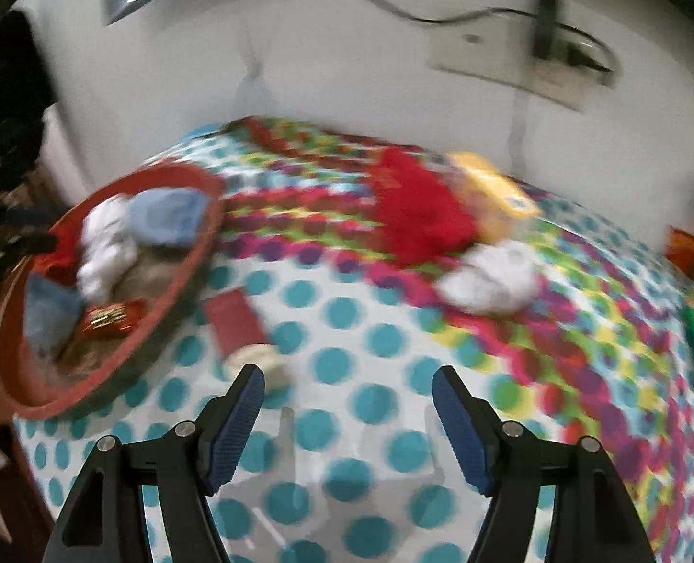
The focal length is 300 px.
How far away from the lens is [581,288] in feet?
0.635

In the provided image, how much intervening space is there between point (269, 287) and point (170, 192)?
13.7 cm

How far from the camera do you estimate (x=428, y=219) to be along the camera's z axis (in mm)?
211

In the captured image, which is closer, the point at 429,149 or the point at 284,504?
the point at 284,504

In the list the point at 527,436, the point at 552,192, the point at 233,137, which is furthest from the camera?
the point at 233,137

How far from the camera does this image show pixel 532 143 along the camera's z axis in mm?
258

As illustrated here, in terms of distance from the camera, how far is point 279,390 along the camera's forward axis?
157 millimetres

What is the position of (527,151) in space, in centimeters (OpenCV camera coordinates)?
(20.5, -15.1, 26.8)

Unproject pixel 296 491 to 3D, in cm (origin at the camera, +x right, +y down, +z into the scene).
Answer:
(-2.6, 10.5, 11.9)

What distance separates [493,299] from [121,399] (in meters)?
0.256

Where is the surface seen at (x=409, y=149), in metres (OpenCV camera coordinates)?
(0.076, -0.163, 0.334)

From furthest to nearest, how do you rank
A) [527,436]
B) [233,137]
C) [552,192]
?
[233,137] → [552,192] → [527,436]

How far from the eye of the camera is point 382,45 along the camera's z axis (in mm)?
255

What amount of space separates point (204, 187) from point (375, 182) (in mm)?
164

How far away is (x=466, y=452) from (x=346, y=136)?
0.376 metres

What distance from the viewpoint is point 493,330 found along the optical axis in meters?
0.175

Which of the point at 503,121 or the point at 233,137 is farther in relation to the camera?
the point at 233,137

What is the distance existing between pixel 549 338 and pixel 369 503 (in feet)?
0.514

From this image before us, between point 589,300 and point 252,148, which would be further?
point 252,148

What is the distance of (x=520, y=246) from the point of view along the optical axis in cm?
17.7

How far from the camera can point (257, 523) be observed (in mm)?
106

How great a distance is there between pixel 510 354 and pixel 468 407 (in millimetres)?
107

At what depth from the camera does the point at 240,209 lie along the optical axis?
0.274m
